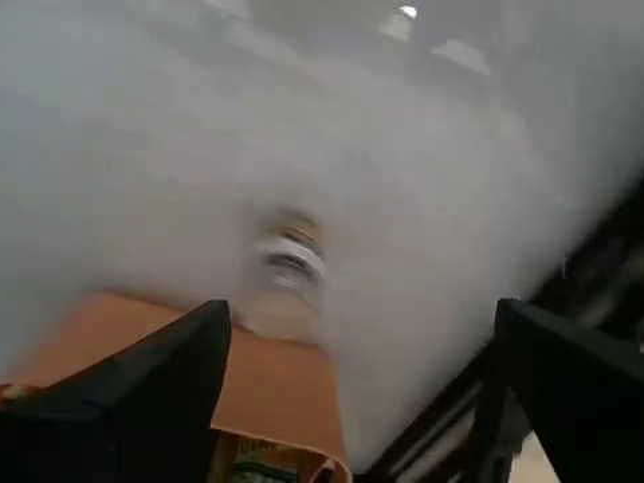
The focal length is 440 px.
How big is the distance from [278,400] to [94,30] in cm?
20.8

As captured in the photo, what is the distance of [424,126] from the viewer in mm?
208

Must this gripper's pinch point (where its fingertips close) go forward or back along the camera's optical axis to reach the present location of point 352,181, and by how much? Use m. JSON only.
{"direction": "forward", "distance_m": 0.120}

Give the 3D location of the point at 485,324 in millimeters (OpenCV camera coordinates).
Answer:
(107, 54, 284)

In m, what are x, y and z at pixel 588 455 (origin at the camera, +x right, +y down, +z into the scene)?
(0.046, 0.037, 0.075)

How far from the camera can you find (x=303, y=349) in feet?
0.97

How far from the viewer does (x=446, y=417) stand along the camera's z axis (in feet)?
1.07

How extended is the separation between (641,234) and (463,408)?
0.562 feet

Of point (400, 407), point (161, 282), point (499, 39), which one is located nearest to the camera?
point (499, 39)

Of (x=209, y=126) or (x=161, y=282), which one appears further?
(x=161, y=282)

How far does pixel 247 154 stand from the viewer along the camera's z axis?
0.737ft

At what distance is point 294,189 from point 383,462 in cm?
29.1

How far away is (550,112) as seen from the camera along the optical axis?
0.20 metres

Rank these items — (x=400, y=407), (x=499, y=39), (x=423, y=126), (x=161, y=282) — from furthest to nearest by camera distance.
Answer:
(x=400, y=407) → (x=161, y=282) → (x=423, y=126) → (x=499, y=39)

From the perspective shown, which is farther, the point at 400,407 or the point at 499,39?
the point at 400,407

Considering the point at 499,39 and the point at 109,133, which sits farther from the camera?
the point at 109,133

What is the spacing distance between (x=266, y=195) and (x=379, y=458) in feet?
0.95

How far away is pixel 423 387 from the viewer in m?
0.33

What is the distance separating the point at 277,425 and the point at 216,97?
172 mm

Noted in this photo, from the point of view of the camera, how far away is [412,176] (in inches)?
8.83

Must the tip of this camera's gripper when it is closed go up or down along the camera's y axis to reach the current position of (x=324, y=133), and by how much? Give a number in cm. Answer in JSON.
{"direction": "up", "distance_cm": 7.2}

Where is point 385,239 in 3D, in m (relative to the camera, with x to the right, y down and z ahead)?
(0.037, -0.001, 0.250)

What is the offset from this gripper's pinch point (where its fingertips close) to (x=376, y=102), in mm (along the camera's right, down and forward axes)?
(14, -83, 94)

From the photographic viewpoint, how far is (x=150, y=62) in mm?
200

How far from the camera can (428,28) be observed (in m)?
0.18

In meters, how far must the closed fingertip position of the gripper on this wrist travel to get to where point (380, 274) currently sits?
0.16

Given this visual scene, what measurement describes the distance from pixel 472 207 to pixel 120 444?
0.684 feet
